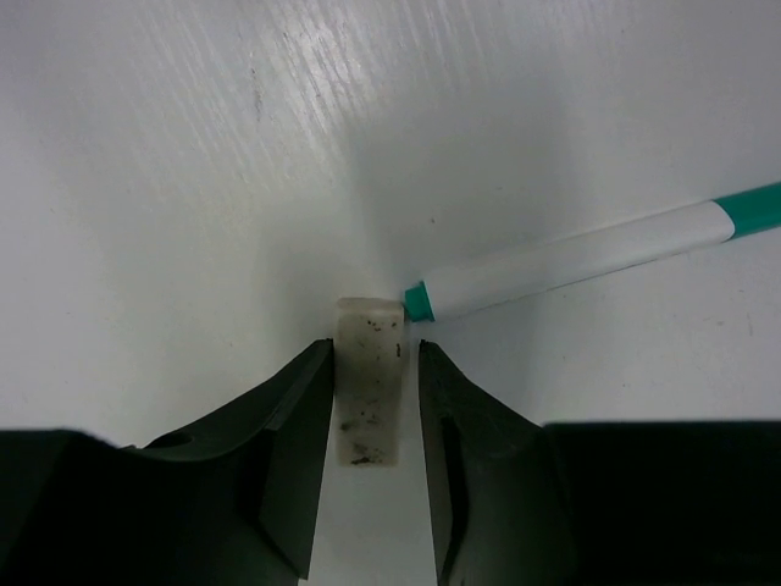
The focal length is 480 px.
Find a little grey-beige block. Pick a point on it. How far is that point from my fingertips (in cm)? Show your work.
Where the fingertips would meet: at (373, 353), depth ≈ 14.9 cm
Little grey-beige block: at (370, 385), depth ≈ 14.2 cm
Ahead = object depth - fingertip depth = 14.2 - 14.9 = -0.7 cm
Right of the fingertips ≈ -0.1 cm
Down from the fingertips ≈ 0.9 cm
Total distance = sqrt(ahead^2 + right^2 + down^2) = sqrt((-0.7)^2 + (-0.1)^2 + 0.9^2) = 1.1 cm
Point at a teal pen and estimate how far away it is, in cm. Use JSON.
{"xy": [574, 260], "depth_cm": 14.0}
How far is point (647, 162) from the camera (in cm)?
13.2
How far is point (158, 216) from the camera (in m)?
0.14
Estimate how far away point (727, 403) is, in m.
0.16
